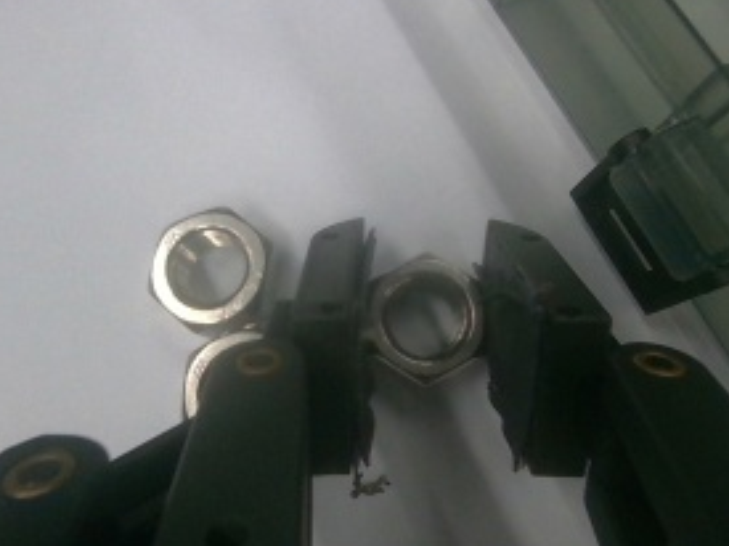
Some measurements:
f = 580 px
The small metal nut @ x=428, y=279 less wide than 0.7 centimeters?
no
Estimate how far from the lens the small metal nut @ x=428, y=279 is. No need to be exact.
In this image, the depth of the small metal nut @ x=428, y=279 is roughly 9 centimeters.
